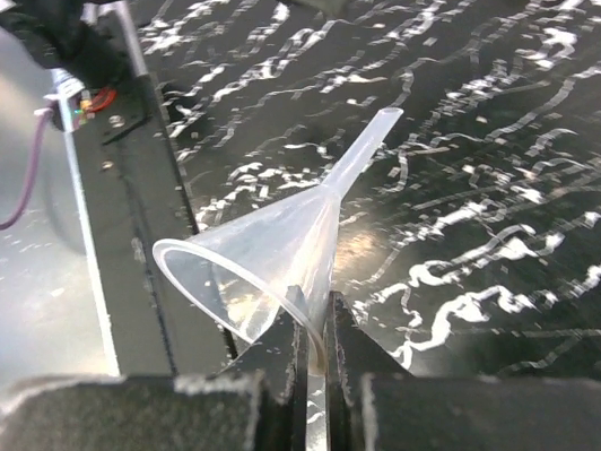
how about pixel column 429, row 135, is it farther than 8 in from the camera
Yep
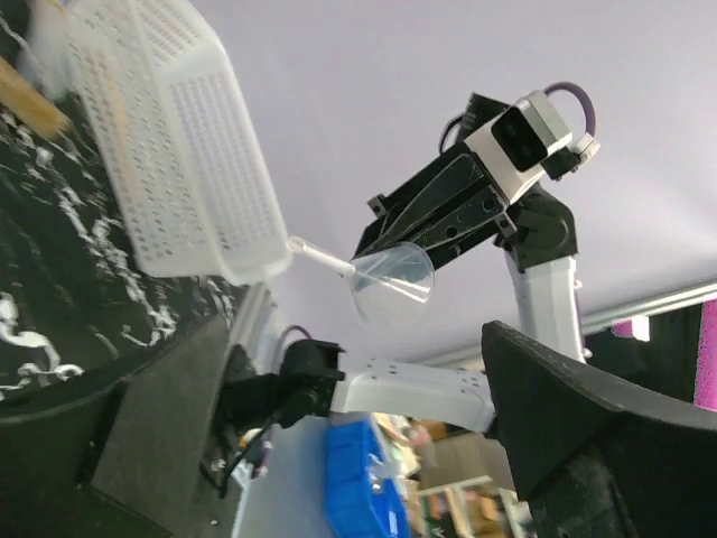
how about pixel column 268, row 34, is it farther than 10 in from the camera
Yep
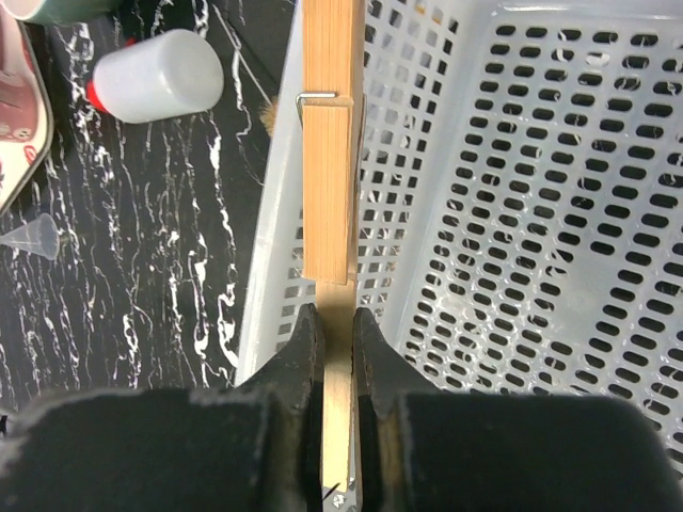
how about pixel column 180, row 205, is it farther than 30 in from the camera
Nope
